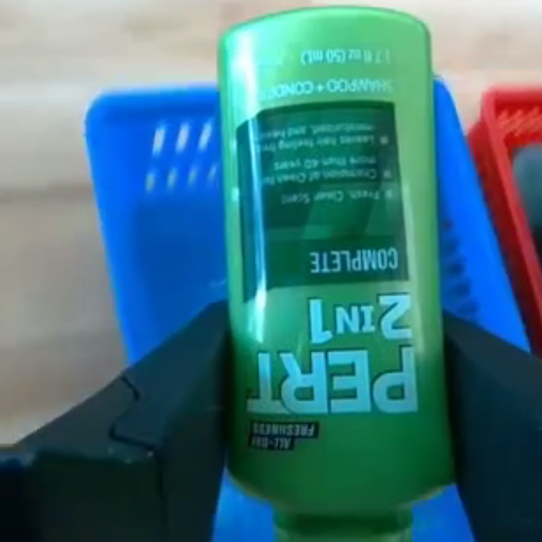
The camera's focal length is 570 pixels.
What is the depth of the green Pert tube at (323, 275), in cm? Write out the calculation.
True size ≈ 3.2 cm
Opposite edges: (230, 278), (439, 272)
Apparent size = √((439 − 230)² + (278 − 272)²) = 209 px
Depth = focal length × true size / apparent size = 570 × 3.2 / 209 = 8.7 cm
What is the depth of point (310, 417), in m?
0.079
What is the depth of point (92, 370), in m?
0.185
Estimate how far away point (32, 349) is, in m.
0.181
